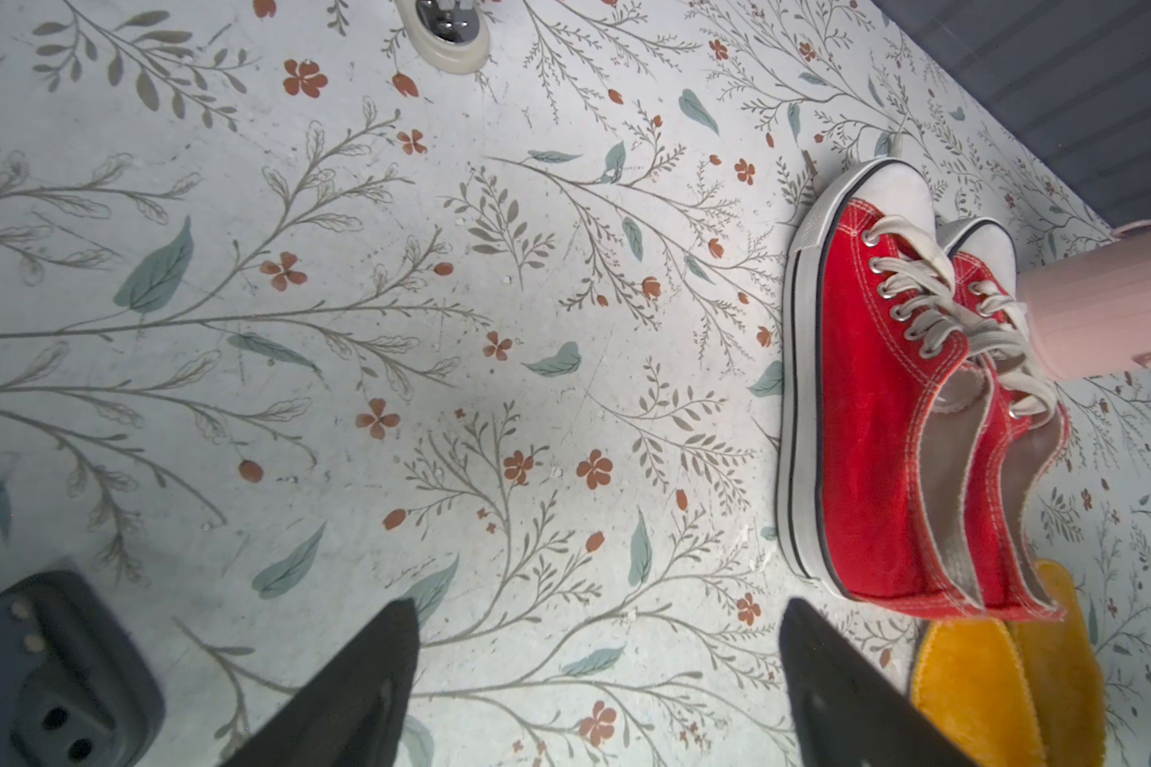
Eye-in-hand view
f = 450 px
To get the shoe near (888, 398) out of the picture by the longest sideways route, do I slide it right or left?
[a] right
[b] left
[b]
Would the fuzzy yellow insole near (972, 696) appear on the left or right if this photo were shown mirrored?
[a] right
[b] left
[b]
Scanning this photo from top to bottom, which do you reach first, the shoe or the fuzzy yellow insole?
[a] the shoe
[b] the fuzzy yellow insole
[a]
If the image is revealed gradually from the bottom up, which of the fuzzy yellow insole or the shoe appears first?
[a] the shoe
[b] the fuzzy yellow insole
[b]
To push the fuzzy yellow insole off the farther of the photo's left and right edges, which side of it do I poke, left or right?
[a] left
[b] right
[b]
